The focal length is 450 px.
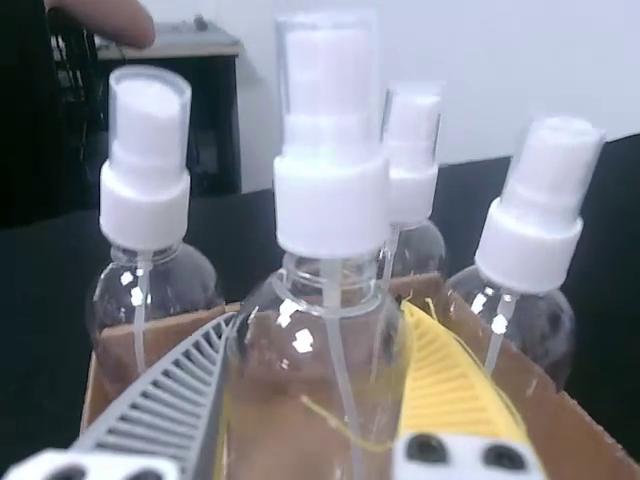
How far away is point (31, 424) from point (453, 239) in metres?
0.31

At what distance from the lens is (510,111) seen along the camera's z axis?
857 mm

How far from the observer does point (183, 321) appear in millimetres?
124

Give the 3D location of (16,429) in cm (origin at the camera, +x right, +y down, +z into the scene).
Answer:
(-13.0, 8.8, 20.3)

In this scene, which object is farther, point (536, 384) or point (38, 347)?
point (38, 347)

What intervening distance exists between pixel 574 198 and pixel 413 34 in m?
1.11

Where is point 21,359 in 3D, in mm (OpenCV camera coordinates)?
(-150, 66, 240)

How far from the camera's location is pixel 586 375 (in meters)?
0.25

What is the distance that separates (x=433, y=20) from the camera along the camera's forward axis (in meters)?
1.02

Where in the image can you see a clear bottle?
[320, 351]

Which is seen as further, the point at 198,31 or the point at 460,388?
the point at 198,31

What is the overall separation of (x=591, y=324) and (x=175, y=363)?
0.933 feet

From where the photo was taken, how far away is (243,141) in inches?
75.87

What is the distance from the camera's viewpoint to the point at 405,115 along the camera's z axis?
13.0 cm

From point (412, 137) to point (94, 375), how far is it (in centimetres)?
12.5

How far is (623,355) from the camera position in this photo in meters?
0.27

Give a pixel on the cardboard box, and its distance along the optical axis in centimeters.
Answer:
(591, 433), 13.6 centimeters

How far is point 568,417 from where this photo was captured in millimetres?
142

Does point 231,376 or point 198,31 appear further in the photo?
point 198,31
